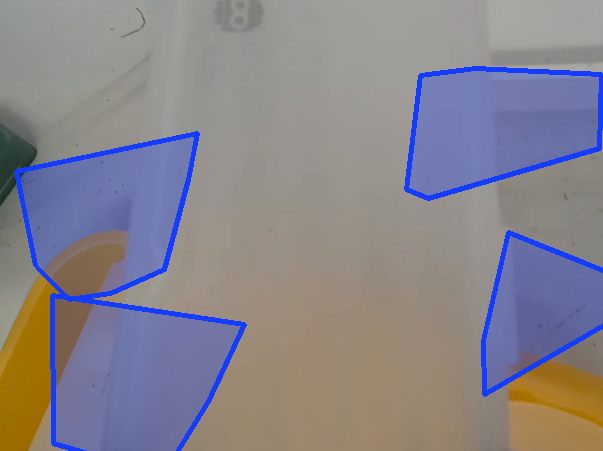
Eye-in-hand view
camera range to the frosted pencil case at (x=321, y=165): 100 millimeters
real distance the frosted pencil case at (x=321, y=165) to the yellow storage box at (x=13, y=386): 261 millimeters
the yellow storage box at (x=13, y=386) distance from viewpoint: 274 millimeters
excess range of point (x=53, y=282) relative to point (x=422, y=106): 180 millimeters
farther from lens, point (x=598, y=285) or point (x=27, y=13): point (x=27, y=13)
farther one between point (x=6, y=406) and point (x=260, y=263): point (x=6, y=406)
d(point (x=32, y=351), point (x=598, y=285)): 333 millimeters
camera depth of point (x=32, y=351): 280 millimeters
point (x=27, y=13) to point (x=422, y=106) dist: 488 millimeters
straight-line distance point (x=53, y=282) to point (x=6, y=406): 69 millimeters
